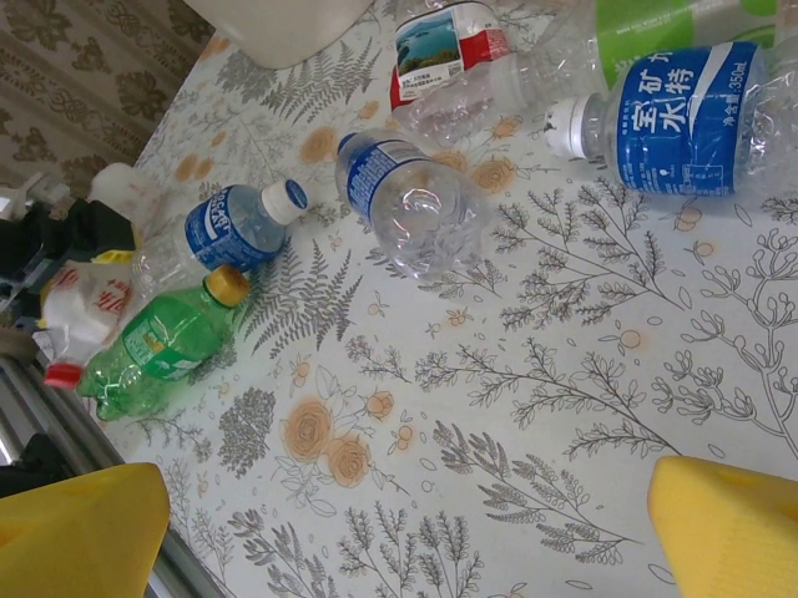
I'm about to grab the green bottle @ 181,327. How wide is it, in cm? about 5.6 centimetres
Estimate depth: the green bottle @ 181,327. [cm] about 35.6 centimetres
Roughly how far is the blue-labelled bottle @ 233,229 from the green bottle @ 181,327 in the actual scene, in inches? about 3.2 inches
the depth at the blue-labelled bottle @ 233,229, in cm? about 35.8 centimetres
